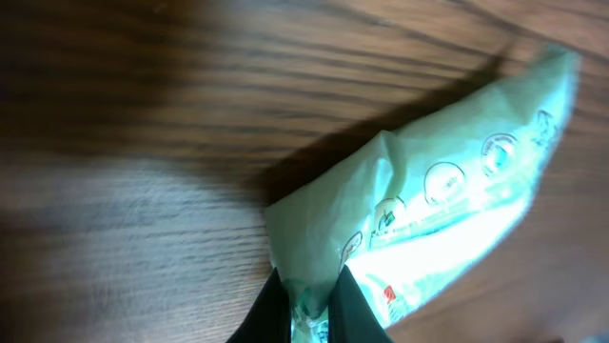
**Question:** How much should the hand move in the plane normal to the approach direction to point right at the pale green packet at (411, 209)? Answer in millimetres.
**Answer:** right by 32, then up by 23

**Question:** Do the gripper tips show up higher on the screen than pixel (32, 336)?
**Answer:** yes

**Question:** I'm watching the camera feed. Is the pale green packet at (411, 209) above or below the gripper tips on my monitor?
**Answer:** above

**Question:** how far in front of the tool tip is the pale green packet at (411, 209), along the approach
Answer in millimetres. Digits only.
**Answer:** 6

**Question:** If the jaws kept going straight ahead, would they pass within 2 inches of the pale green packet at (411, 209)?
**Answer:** yes

